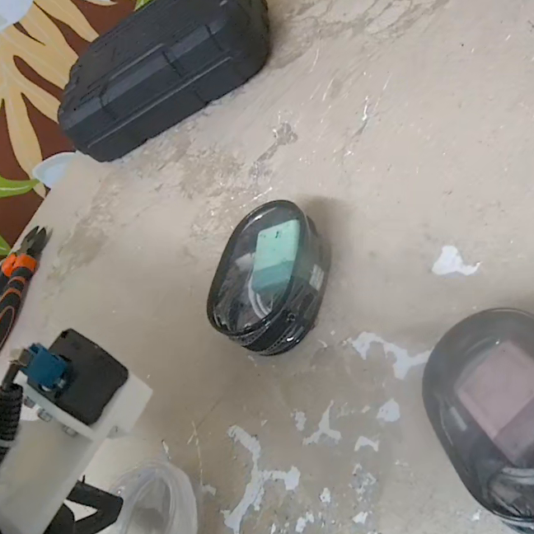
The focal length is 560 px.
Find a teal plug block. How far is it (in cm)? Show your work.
Location: (280, 238)
Opposite edges: (269, 289), (280, 224)
Apparent size = √((280 − 269)² + (289 − 224)²) = 66 px
Real size ≈ 4.5 cm
Depth = focal length × real size ÷ apparent size = 560 × 4.5 ÷ 66 = 38.2 cm
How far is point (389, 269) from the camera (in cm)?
38.0
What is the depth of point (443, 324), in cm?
34.0
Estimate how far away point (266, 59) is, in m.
0.58
